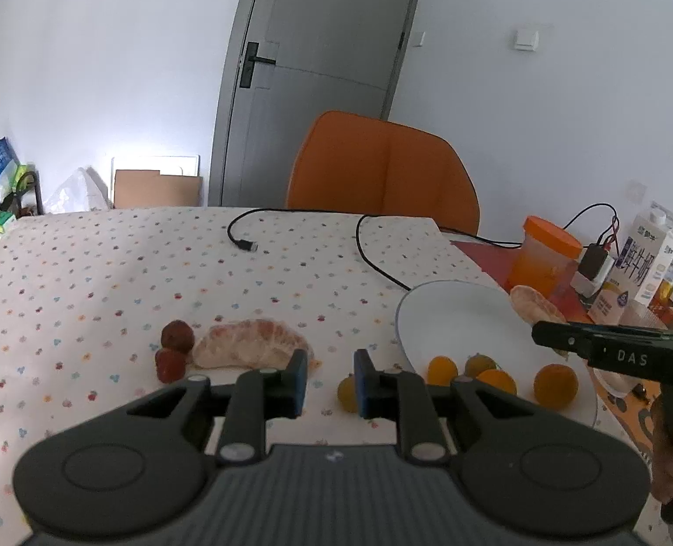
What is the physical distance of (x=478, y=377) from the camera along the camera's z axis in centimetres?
22.0

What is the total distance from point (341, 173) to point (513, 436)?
2.104 ft

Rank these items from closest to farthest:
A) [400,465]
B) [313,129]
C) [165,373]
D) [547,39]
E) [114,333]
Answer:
[400,465] → [165,373] → [114,333] → [313,129] → [547,39]

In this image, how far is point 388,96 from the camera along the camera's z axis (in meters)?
1.558

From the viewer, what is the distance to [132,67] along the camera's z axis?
3.489ft

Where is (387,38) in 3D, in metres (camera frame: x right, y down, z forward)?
(0.269, -1.233, 1.371)

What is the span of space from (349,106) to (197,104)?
0.770 m

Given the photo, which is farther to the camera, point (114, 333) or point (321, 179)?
point (321, 179)

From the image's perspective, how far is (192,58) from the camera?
115.7 cm

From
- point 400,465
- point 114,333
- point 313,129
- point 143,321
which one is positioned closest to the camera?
point 400,465

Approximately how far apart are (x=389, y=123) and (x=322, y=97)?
92.3 centimetres

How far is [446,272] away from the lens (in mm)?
428

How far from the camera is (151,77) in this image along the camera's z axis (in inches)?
44.48

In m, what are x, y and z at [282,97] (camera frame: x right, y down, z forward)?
(-0.260, -0.852, 1.402)

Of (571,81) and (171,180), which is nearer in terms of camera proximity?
(571,81)

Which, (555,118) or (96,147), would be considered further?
(96,147)

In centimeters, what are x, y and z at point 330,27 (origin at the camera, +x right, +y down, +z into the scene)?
(-2.8, -120.7, 126.2)

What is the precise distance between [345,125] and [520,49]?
788mm

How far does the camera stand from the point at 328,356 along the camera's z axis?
0.249 m

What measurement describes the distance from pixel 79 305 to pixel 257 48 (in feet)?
4.845

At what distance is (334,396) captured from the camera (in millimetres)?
216

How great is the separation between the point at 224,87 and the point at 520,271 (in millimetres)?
1445

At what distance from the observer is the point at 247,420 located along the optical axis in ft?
0.235
